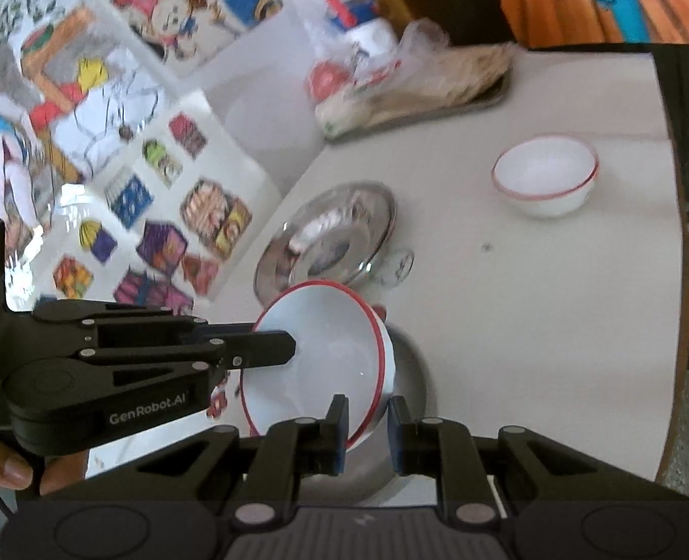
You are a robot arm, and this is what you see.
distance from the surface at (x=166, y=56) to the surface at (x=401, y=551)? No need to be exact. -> 0.56m
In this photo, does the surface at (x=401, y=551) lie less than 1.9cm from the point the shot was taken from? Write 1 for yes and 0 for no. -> 0
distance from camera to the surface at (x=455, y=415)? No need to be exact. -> 0.23m
